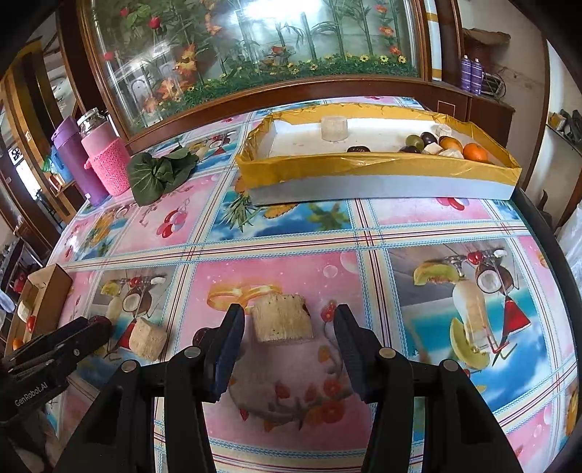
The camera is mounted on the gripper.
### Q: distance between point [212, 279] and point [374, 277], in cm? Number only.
11.7

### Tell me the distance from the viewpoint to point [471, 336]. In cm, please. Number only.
9.5

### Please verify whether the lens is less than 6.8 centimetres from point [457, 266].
no

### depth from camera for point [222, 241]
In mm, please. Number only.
187

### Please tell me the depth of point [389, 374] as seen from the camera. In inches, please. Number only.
2.4

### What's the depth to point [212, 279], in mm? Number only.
163

